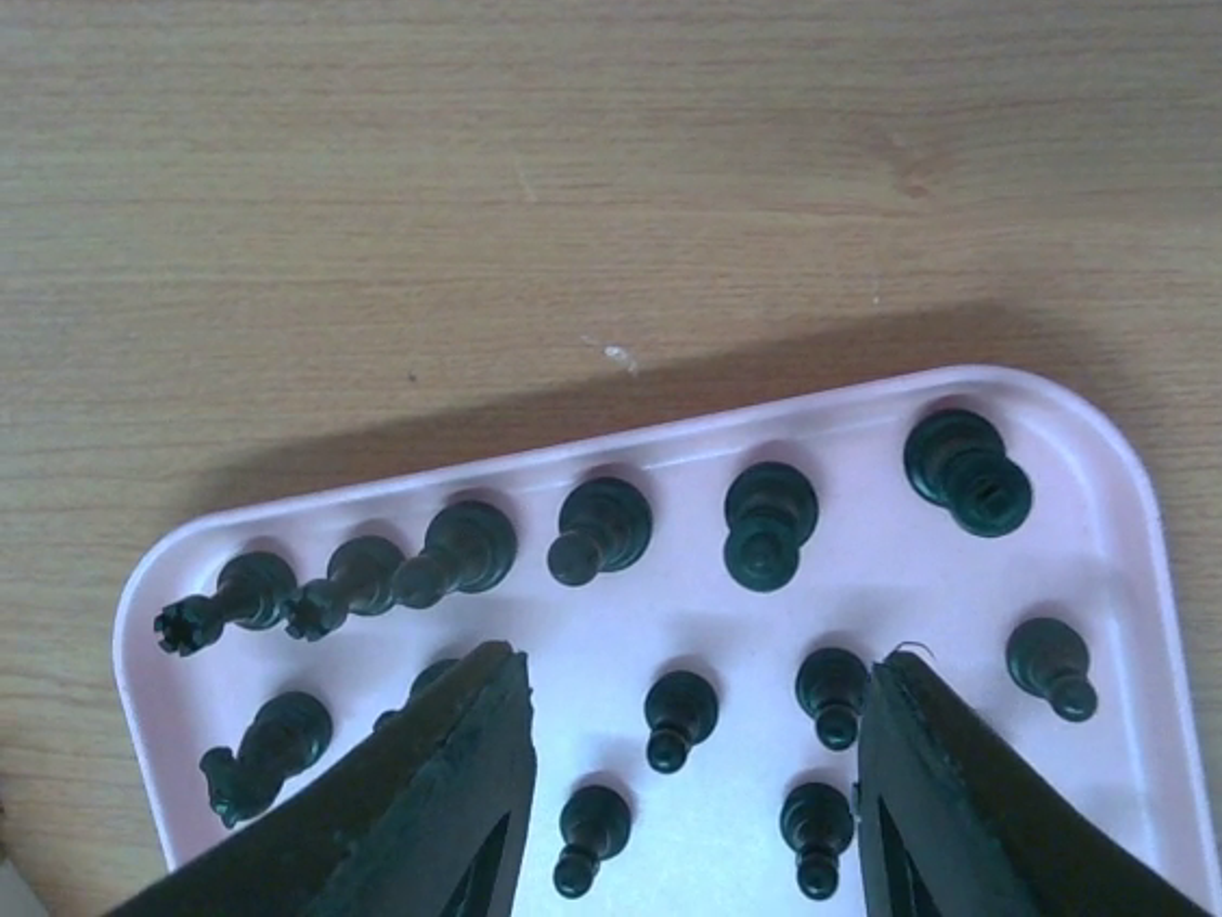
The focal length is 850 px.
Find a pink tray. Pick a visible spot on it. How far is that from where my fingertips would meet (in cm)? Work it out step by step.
Where the fingertips would meet: pixel (703, 696), depth ≈ 9.5 cm
Pink tray: pixel (1086, 560), depth ≈ 16.7 cm
Ahead = object depth - fingertip depth = 16.7 - 9.5 = 7.2 cm
Right of the fingertips ≈ 7.7 cm
Down from the fingertips ≈ -0.1 cm
Distance = √(ahead² + right² + down²) = √(7.2² + 7.7² + (-0.1)²) = 10.5 cm
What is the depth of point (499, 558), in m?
0.18
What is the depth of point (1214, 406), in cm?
16.4
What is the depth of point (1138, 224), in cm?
16.2
